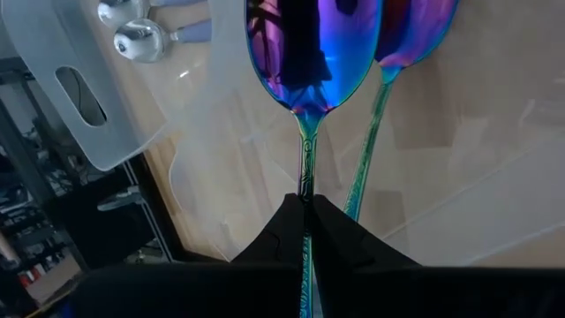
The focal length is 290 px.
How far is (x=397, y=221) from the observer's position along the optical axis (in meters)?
0.189

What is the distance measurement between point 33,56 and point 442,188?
0.321 m

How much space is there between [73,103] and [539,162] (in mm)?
332

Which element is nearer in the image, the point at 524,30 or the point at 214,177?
the point at 524,30

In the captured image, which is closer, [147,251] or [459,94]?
[459,94]

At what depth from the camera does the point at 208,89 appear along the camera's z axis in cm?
23.1

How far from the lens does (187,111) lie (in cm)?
25.5

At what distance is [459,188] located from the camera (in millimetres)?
160

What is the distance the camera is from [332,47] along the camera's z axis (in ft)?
0.291

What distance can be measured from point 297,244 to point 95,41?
314 millimetres

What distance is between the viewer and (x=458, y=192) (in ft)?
0.529

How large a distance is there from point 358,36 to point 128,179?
328 mm

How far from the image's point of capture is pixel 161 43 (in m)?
0.225

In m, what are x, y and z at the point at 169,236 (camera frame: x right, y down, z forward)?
(-0.144, 0.093, 0.357)

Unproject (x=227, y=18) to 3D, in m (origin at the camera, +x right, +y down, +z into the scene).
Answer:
(-0.039, -0.098, 0.194)

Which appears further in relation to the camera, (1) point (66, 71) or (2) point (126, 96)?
(2) point (126, 96)

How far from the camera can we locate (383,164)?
0.584ft

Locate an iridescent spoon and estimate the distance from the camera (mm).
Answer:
(311, 53), 89 mm
